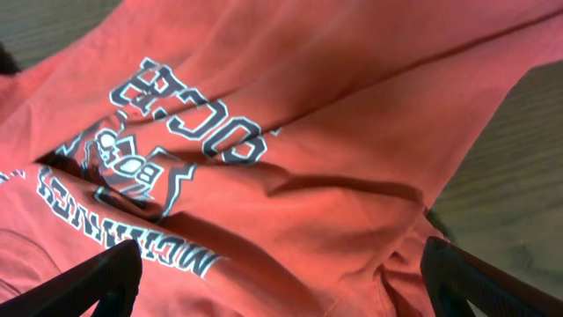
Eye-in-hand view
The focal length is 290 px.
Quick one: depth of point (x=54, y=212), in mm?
259 mm

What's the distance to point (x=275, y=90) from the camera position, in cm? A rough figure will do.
23 cm

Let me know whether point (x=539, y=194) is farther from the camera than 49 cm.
no

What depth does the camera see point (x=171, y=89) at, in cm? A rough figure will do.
24 cm

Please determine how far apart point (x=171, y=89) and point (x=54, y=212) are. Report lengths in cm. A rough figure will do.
16 cm

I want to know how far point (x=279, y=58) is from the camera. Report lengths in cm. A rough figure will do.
23 cm

